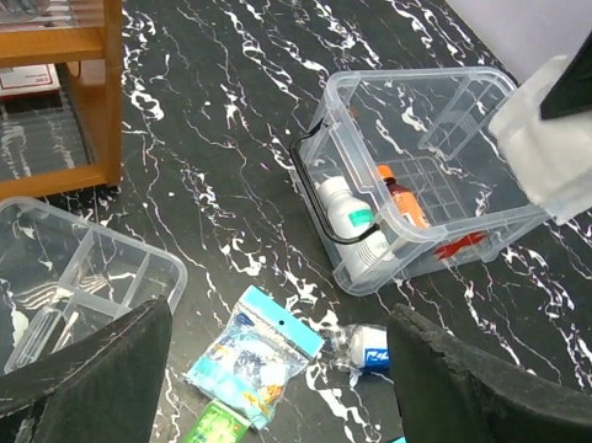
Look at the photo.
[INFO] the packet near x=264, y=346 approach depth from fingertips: 0.11 metres
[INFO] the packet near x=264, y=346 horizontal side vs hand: Left
